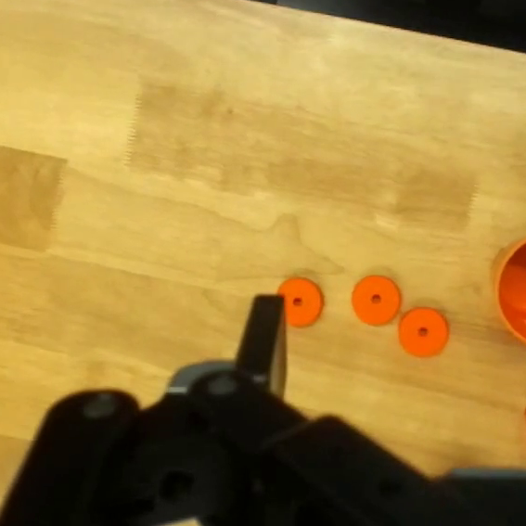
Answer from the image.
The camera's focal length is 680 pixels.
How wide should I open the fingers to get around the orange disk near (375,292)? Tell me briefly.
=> 37 mm, roughly.
